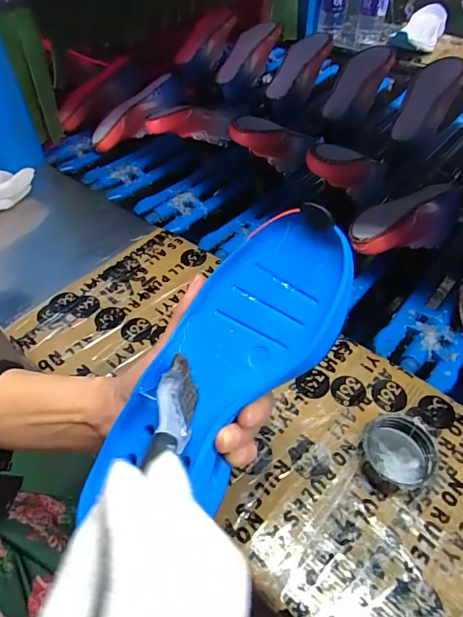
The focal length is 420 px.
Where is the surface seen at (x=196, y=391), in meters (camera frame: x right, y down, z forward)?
(-0.022, 0.053, 0.273)

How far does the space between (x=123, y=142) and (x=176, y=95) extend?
159 millimetres

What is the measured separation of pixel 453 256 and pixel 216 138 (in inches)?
17.82

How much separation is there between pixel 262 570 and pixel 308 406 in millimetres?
146

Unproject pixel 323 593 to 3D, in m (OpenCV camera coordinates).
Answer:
(0.067, 0.206, 0.316)

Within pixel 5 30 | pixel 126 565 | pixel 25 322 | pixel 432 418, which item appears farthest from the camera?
pixel 5 30

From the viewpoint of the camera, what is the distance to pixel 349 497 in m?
0.358

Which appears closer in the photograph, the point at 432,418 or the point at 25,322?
the point at 432,418

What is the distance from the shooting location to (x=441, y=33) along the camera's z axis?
1035mm

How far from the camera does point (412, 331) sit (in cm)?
51.0

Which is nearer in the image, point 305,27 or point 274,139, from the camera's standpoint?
point 274,139

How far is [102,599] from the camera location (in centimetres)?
16.1

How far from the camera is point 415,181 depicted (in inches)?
28.74

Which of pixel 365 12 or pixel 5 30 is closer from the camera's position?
pixel 5 30

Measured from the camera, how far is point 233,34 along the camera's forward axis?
1.112 m

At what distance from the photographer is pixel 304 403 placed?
1.365 feet

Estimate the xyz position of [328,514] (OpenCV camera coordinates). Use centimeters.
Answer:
(7.9, 16.6, 35.0)

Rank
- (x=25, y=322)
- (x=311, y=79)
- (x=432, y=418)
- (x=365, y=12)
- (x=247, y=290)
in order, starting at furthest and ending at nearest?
1. (x=365, y=12)
2. (x=311, y=79)
3. (x=25, y=322)
4. (x=432, y=418)
5. (x=247, y=290)

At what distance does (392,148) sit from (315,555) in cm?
67.3

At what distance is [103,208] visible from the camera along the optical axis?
2.114 ft

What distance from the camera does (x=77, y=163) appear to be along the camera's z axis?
78.2 centimetres

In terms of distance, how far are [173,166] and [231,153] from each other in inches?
4.32

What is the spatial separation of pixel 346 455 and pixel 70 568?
259 mm
